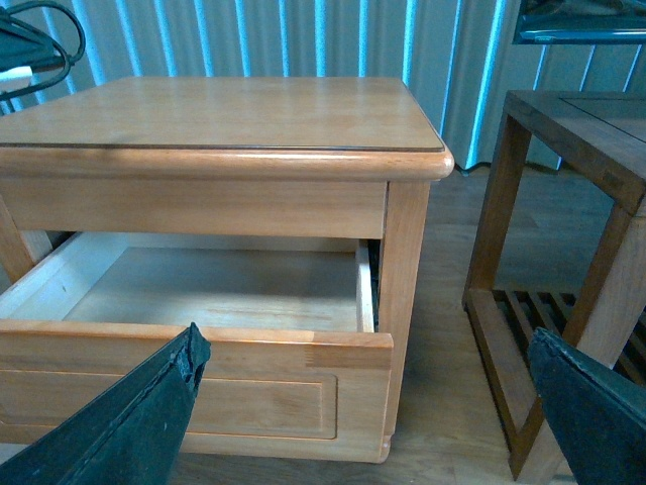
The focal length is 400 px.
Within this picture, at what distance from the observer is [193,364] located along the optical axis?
0.093 m

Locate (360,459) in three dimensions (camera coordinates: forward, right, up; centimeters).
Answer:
(34.6, 3.2, -18.3)

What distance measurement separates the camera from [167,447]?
83 millimetres

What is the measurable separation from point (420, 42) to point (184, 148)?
1.383 meters

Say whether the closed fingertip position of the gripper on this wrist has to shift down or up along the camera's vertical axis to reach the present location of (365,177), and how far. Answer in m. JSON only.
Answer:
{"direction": "up", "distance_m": 0.083}

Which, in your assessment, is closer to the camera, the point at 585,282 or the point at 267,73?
the point at 585,282

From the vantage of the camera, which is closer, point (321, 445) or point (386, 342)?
point (386, 342)

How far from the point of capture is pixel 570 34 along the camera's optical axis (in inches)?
17.36

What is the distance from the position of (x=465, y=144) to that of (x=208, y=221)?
1.485 meters

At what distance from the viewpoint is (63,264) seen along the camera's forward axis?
44.9 centimetres

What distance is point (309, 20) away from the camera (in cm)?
145.1

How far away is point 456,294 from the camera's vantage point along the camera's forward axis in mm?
962

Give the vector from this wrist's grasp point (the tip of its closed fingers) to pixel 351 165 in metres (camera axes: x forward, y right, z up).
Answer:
(0.239, 0.016, 0.092)

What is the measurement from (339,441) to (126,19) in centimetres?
170.4

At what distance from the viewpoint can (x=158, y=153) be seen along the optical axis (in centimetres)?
34.5

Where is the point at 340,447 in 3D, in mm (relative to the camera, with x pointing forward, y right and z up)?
(338, 14, -169)

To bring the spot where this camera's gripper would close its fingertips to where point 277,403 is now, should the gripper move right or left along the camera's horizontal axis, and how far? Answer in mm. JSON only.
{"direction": "left", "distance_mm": 44}

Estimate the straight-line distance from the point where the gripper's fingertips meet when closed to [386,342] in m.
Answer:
0.185

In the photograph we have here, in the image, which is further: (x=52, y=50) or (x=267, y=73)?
(x=267, y=73)

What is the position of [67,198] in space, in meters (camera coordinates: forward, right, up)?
(0.382, -0.246, 0.047)

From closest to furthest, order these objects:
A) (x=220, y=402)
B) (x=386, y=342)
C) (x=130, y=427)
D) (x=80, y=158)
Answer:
(x=130, y=427) < (x=386, y=342) < (x=220, y=402) < (x=80, y=158)

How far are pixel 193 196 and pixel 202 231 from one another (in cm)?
3.9

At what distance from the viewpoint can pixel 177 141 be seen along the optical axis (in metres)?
0.353

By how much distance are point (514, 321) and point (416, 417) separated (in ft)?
0.992

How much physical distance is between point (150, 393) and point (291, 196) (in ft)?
0.985

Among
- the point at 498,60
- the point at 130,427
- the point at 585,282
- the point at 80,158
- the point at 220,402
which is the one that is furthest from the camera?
the point at 498,60

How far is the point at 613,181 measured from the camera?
14.97 inches
